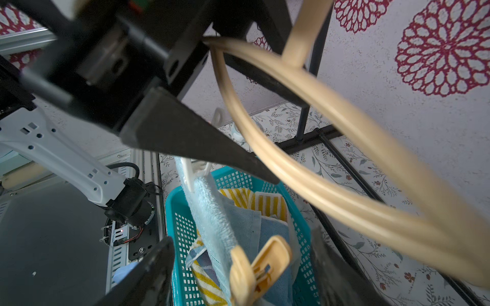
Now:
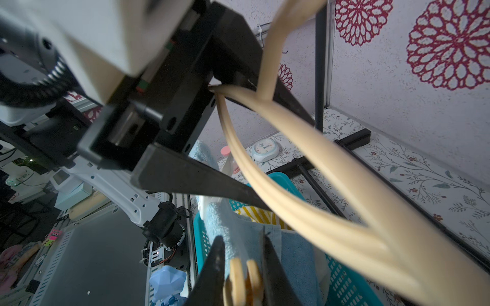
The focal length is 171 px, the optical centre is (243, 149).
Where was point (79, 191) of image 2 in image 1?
[14, 156]
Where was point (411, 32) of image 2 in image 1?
[406, 28]
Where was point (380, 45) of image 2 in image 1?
[373, 37]
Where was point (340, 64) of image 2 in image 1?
[331, 49]
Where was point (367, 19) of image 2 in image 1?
[367, 5]
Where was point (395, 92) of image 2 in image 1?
[377, 88]
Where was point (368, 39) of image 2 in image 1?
[364, 27]
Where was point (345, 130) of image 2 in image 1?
[324, 120]
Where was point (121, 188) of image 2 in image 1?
[74, 161]
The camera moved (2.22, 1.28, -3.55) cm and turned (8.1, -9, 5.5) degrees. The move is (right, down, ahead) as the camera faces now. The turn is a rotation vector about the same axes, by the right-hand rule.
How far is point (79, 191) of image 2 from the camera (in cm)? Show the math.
Same point in image 1: (14, 156)
Lens distortion: small
Corrected for the turn = (14, 156) rotated by (-8.1, 9, -5.5) degrees = (75, 195)
Shift in x = 75 - 79 = -4 px, too small to triangulate
Depth by eye ~ 69.4 cm
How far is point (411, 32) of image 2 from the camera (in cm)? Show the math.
Same point in image 1: (406, 28)
Lens distortion: small, but non-square pixels can throw off triangulation
Depth by eye ~ 45.0 cm
